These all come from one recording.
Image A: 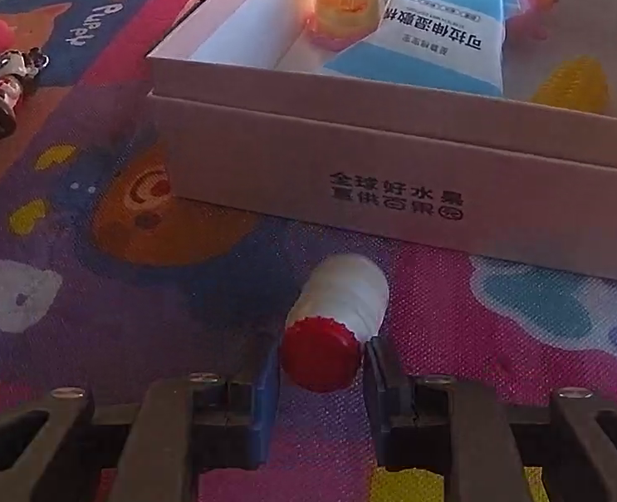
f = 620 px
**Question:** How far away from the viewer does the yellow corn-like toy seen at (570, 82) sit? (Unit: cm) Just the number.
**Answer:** 25.4

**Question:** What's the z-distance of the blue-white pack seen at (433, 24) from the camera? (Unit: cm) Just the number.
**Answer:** 25.6

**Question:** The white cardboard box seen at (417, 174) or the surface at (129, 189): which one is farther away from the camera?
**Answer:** surface at (129, 189)

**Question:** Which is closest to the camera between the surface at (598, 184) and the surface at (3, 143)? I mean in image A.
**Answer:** surface at (598, 184)

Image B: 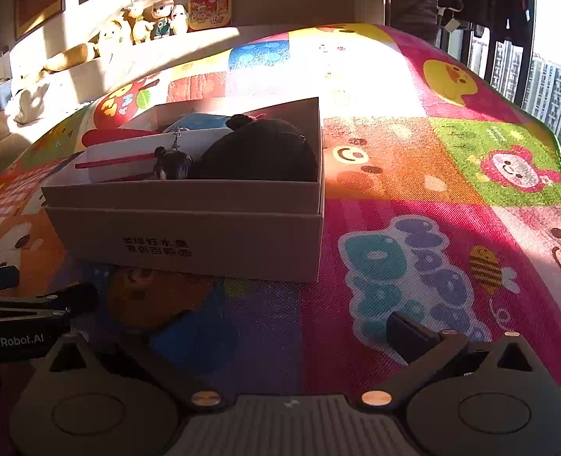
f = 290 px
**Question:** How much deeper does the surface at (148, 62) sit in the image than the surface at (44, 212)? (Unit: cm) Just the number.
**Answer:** 99.7

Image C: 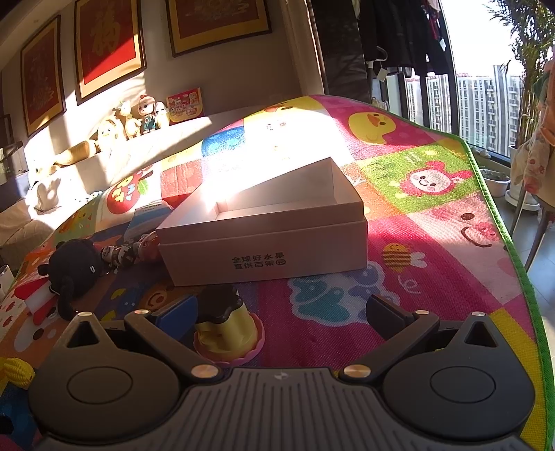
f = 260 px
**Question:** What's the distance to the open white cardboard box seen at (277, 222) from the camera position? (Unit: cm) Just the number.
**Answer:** 21.7

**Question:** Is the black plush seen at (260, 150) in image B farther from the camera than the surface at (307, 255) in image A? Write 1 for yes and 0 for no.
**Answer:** 0

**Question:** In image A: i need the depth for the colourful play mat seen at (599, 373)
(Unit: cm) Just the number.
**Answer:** 18.5

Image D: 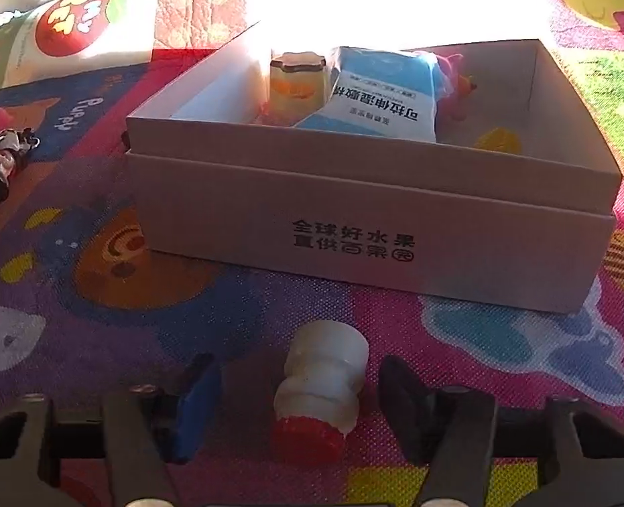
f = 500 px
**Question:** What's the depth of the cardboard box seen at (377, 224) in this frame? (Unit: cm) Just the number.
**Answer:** 18.6

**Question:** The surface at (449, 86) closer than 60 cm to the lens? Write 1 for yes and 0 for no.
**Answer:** 1

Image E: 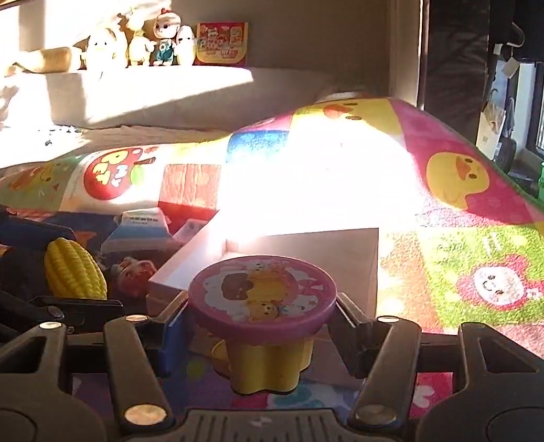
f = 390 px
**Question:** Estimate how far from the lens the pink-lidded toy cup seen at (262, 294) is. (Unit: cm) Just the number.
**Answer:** 11.8

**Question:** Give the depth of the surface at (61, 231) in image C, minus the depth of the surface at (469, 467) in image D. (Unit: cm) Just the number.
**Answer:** 44.9

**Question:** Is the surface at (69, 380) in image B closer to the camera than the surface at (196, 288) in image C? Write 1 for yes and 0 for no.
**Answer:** 1

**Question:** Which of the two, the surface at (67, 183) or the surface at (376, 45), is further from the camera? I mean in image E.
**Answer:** surface at (376, 45)

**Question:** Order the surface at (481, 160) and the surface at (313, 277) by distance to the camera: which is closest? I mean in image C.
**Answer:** surface at (313, 277)

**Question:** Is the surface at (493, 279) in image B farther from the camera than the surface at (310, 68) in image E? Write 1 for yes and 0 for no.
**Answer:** 0

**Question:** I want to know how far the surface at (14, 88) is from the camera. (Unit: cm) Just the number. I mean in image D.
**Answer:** 45.7

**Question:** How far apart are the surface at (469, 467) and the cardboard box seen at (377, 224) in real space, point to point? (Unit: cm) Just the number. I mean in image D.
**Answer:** 12.5

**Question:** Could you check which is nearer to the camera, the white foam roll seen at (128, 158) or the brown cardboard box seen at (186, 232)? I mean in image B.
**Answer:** brown cardboard box

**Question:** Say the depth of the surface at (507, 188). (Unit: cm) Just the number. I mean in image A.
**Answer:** 19.6

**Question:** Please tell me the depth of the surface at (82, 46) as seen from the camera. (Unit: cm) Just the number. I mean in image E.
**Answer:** 177.3

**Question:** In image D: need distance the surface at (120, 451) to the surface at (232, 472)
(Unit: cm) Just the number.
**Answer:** 8.4

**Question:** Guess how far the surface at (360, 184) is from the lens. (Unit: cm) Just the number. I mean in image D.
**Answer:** 17.7

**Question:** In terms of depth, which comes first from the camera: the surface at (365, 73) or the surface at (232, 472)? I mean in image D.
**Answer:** surface at (232, 472)

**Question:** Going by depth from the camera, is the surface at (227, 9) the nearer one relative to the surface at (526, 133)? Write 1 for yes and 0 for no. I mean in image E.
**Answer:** 1

